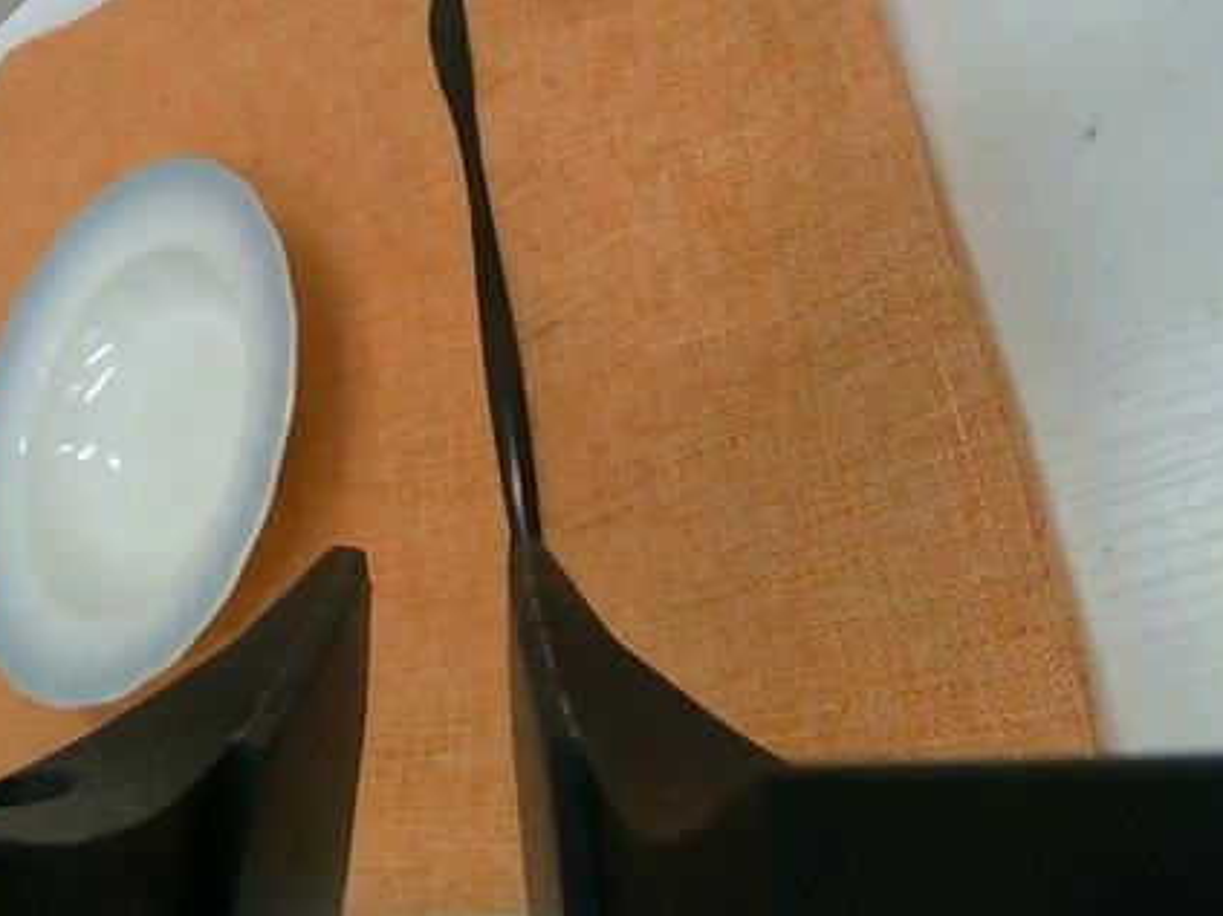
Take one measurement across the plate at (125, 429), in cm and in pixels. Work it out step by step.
Physical size ~ 17.6 cm
Edges: (68, 707), (190, 160)
Size in pixels = sqrt((190 - 68)**2 + (707 - 160)**2) = 560 px
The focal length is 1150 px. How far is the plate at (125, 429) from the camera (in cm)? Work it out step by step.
Depth = focal length * physical size / size in pixels = 1150 * 17.6 / 560 = 36.1 cm
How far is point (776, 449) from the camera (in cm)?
24.6
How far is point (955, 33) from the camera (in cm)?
26.0
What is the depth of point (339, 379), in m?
0.352
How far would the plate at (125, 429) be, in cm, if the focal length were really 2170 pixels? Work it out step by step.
Depth = focal length * physical size / size in pixels = 2170 * 17.6 / 560 = 68.2 cm
